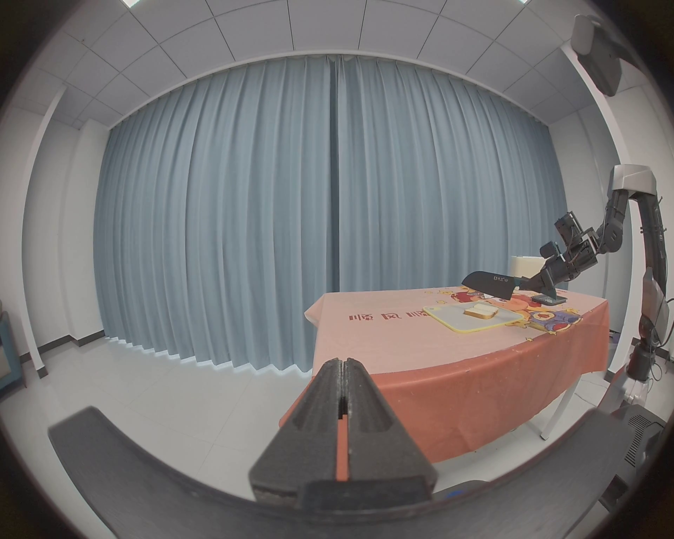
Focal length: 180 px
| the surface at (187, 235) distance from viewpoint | 121.6 centimeters. |
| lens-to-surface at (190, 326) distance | 125.6 centimeters. |
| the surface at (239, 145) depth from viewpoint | 118.9 centimeters. |
